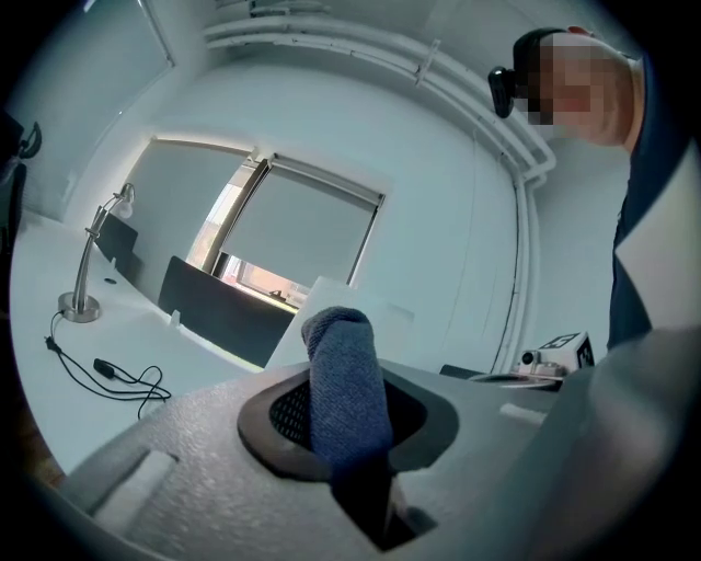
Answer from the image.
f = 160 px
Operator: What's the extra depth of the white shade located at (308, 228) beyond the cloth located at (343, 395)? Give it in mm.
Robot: The white shade located at (308, 228) is farther by 791 mm.
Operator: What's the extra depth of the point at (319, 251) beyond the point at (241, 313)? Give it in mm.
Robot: The point at (319, 251) is farther by 317 mm.
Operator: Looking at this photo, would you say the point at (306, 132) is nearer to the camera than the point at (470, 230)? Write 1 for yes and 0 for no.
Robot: 1
